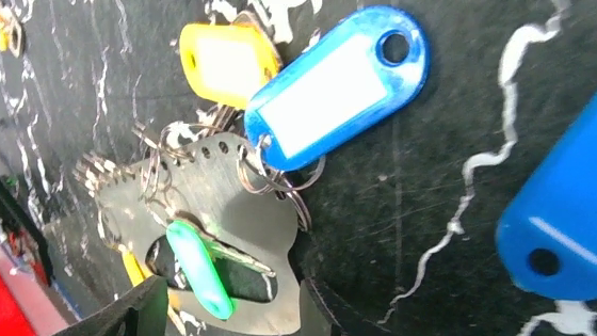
camera proximity the blue tag at pixel [343, 86] vs the yellow key at pixel [227, 54] ... The blue tag
the blue tag at pixel [343, 86] major axis length ... 5 centimetres
the blue tag at pixel [343, 86] grasp width ... 2 centimetres
